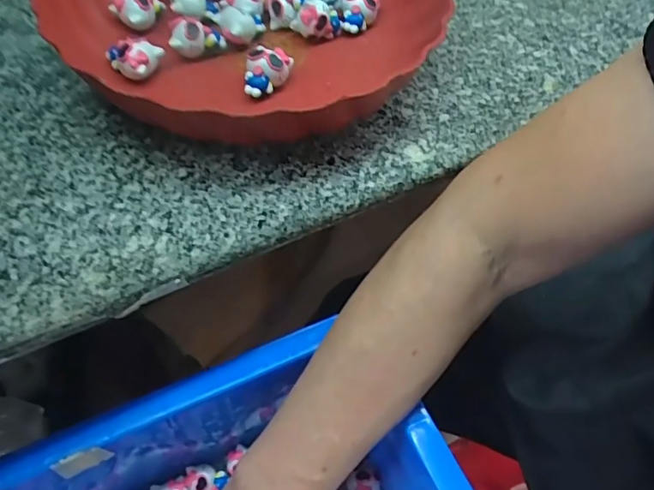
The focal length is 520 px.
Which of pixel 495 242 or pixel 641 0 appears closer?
pixel 495 242

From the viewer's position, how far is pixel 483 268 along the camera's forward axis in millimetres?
274

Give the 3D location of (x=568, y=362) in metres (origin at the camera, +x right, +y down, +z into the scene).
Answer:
(0.169, 0.083, 0.363)

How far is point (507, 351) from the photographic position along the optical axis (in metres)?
0.381

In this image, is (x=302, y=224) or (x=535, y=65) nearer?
(x=302, y=224)

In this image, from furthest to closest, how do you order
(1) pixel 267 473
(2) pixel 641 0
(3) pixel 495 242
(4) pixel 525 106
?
(2) pixel 641 0 > (4) pixel 525 106 > (1) pixel 267 473 > (3) pixel 495 242

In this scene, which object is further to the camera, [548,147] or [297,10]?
[297,10]

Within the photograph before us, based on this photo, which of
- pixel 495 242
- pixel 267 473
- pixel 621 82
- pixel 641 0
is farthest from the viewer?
pixel 641 0

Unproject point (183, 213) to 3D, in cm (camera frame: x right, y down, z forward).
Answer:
(-7.5, -1.6, 27.2)

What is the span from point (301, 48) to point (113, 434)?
275 millimetres

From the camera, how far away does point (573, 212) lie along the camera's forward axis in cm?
23.3

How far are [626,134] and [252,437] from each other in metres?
0.332

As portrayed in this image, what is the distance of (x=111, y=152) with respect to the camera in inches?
11.56

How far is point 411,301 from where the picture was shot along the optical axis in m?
0.275

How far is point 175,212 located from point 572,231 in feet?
0.640

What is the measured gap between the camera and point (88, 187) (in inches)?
10.99

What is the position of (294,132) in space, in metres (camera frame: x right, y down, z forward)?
(-0.017, -0.059, 0.272)

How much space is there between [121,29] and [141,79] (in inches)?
2.32

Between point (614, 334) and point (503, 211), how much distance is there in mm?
179

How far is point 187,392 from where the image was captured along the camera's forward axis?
1.062 ft

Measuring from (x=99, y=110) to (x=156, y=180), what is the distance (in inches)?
2.75

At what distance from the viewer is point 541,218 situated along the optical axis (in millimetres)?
242

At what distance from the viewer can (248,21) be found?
34.4 cm
